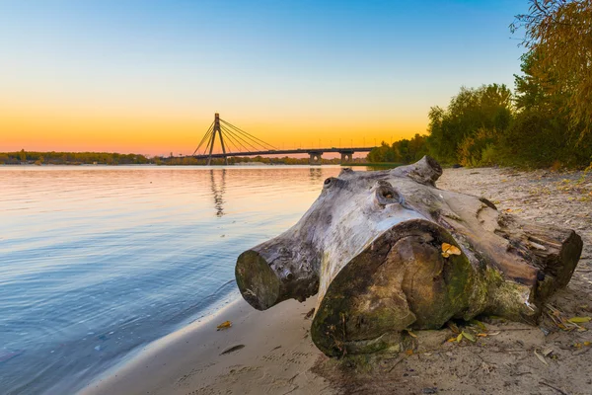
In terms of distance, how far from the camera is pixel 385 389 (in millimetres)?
1800

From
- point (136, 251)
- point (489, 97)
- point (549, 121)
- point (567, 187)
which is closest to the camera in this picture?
point (136, 251)

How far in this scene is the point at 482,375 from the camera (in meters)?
1.79

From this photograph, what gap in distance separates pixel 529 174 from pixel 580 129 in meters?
2.46

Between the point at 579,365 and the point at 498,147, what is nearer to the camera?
the point at 579,365

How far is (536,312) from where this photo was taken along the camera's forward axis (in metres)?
2.07

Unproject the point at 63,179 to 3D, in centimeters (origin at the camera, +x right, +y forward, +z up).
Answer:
(-2081, 3278, 163)

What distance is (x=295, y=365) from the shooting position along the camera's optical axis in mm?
2271

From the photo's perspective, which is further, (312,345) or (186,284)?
(186,284)

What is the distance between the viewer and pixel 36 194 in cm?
1784

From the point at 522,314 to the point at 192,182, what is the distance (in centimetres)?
2851

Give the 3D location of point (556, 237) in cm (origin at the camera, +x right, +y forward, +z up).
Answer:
(179, 251, -27)

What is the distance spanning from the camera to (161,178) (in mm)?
35750

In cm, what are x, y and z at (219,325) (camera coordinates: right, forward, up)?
(-70, 333, -116)

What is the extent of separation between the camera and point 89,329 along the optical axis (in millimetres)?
3484

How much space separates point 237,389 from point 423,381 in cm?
106

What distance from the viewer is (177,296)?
4359 mm

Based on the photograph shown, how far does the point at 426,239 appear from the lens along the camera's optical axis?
184 centimetres

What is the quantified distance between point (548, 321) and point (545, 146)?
17.3m

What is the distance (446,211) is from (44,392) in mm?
3080

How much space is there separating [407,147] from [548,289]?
261 ft

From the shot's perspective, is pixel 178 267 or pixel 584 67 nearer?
pixel 178 267

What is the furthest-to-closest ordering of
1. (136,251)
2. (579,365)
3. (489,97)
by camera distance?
(489,97) → (136,251) → (579,365)
